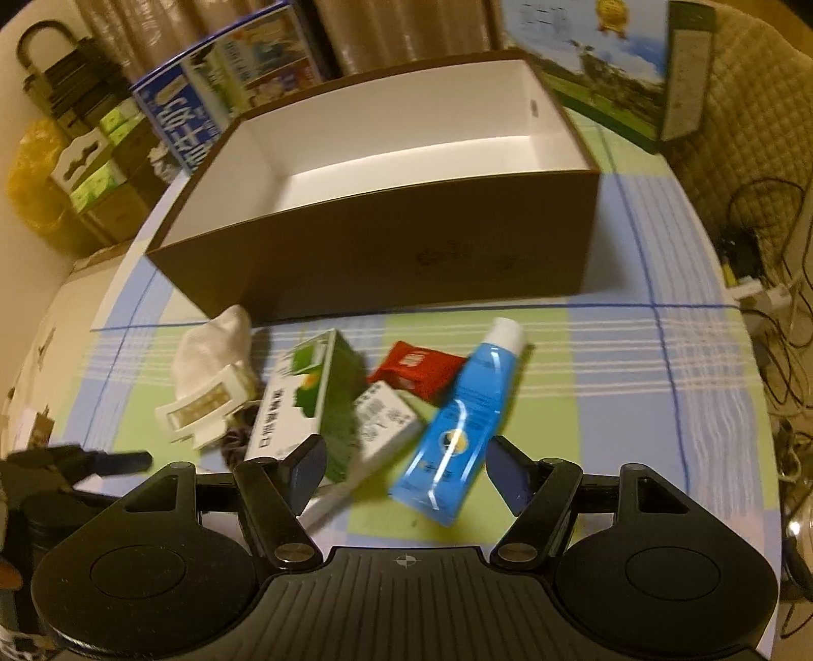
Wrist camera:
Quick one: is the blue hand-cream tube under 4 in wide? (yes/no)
Yes
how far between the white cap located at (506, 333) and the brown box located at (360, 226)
About 4.7 in
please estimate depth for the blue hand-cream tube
About 9.1 in
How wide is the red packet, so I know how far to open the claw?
About 1.3 in
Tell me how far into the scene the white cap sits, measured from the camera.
About 9.8 in
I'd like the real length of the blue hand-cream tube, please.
About 5.5 in
